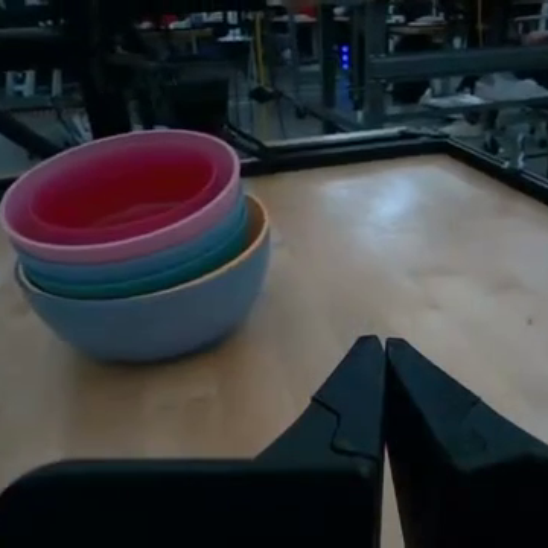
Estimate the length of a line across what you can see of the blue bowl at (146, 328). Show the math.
Real span ≈ 14.1 cm
Edge pixels: (49, 326), (268, 259)
Apparent span = √((268 − 49)² + (326 − 259)²) = 229 px
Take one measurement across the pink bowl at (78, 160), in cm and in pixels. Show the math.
Real span ≈ 14.3 cm
Edge pixels: (3, 227), (239, 168)
Apparent span = √((239 − 3)² + (227 − 168)²) = 243 px
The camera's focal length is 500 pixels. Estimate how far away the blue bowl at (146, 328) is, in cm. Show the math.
Depth = focal length × real span / apparent span = 500 × 14.1 / 229 = 30.8 cm
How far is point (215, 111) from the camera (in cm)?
63.9
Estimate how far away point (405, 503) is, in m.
0.083
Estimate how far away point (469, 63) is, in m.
2.496
